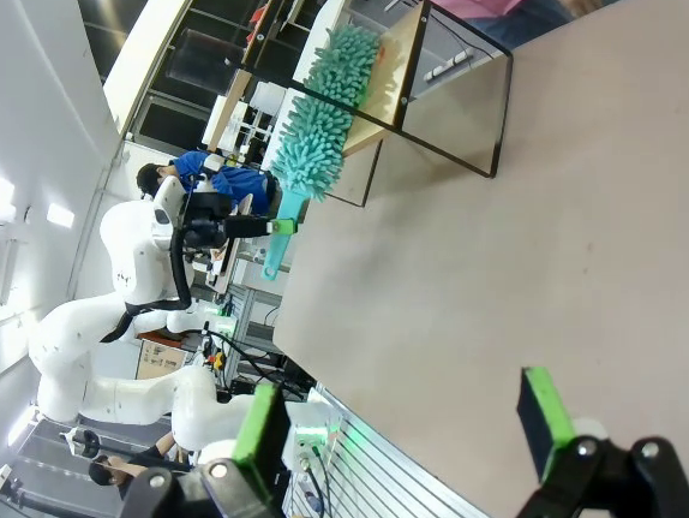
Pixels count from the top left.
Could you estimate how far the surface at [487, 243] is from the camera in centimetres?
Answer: 51.7 centimetres
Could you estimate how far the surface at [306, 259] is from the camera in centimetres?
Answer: 114.7 centimetres
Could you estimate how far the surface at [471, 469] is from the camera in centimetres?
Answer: 42.3 centimetres
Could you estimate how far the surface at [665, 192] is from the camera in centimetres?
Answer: 30.3 centimetres
